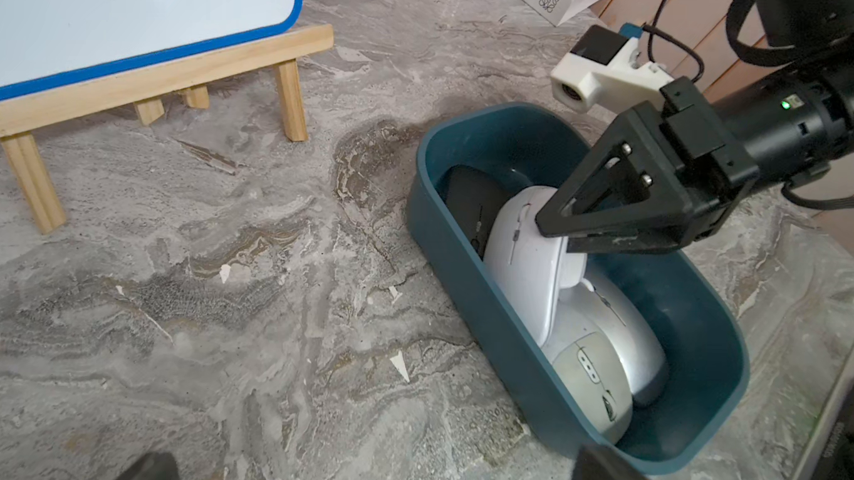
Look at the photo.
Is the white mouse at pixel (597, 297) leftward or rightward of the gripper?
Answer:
right
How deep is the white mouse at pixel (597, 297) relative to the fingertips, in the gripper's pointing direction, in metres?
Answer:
0.194 metres
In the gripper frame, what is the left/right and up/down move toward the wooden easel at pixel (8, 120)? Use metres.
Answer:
0.175 metres to the left; 0.038 metres up
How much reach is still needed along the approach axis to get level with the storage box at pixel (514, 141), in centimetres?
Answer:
29.7 centimetres
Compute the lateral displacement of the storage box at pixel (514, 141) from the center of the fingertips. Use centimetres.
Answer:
12.0 centimetres to the right
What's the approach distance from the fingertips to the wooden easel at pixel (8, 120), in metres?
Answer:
0.137 metres
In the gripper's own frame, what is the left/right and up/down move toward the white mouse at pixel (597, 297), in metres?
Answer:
0.164 metres to the right; 0.101 metres down
